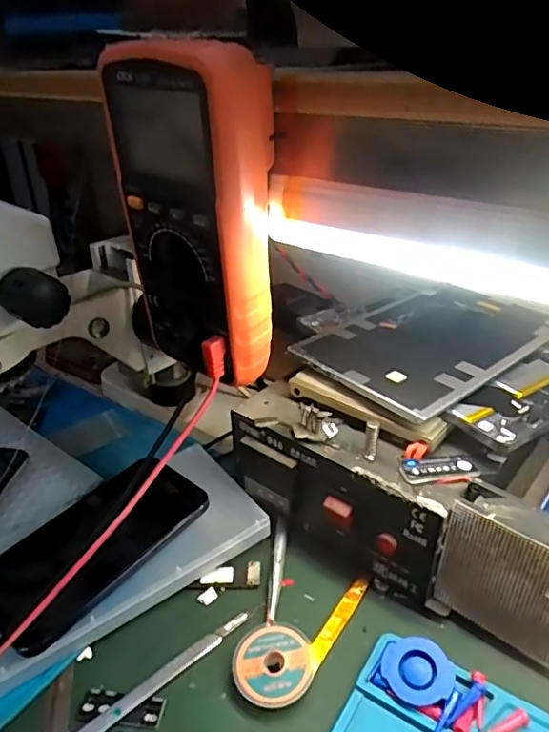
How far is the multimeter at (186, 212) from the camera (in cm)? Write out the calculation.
Edges: (183, 39), (197, 367)
True size parallel to the image plane ≈ 18.1 cm
Size in pixels = √((197 - 183)² + (367 - 39)²) = 328 px
Focal length ≈ 550 px
Distance = focal length · true size / size in pixels = 550 · 18.1 / 328 = 30.4 cm
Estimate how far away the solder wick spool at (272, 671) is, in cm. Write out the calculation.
Edges: (274, 622), (273, 710)
True size parallel to the image plane ≈ 5.0 cm
Size in pixels = √((274 - 273)² + (710 - 622)²) = 88 px
Distance = focal length · true size / size in pixels = 550 · 5.0 / 88 = 31.2 cm
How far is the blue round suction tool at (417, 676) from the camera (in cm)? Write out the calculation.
Edges: (380, 672), (455, 672)
True size parallel to the image plane ≈ 4.2 cm
Size in pixels = 455 - 380 = 75 px
Distance = focal length · true size / size in pixels = 550 · 4.2 / 75 = 30.8 cm
